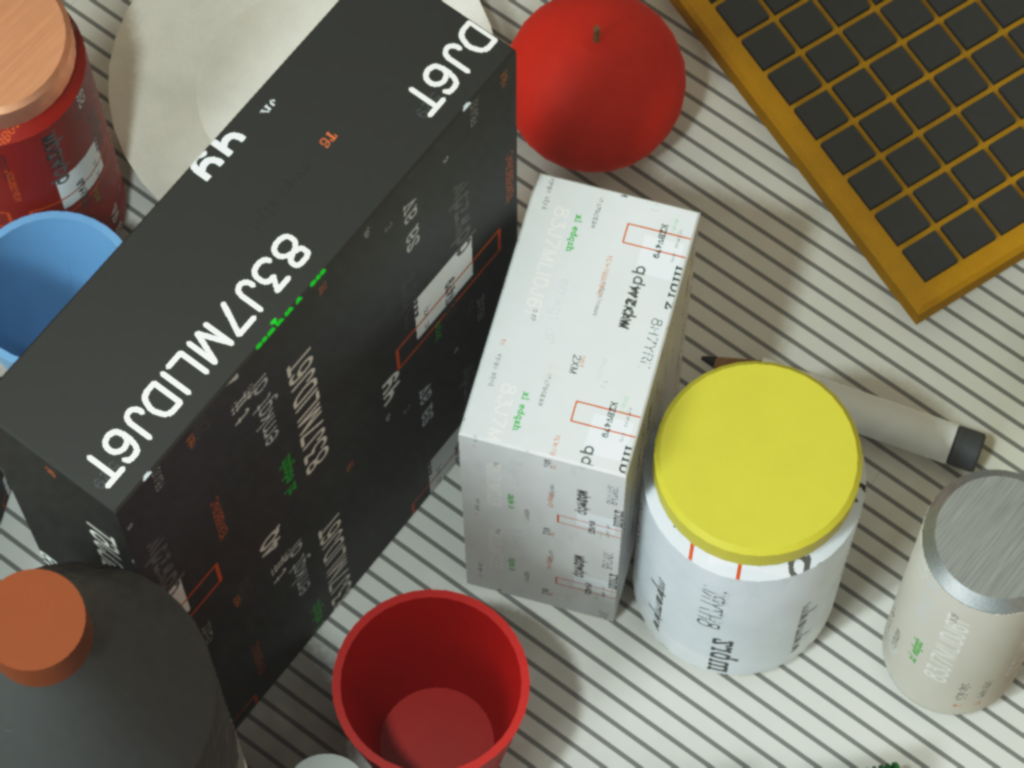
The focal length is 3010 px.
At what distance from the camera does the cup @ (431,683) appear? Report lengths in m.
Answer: 1.152 meters
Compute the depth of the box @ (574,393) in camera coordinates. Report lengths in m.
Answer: 1.032 meters
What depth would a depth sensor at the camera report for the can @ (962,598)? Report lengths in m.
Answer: 1.036 meters
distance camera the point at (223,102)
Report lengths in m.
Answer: 1.252 meters
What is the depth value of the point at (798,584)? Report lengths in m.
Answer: 1.064 meters
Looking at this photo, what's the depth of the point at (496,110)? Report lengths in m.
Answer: 0.966 meters
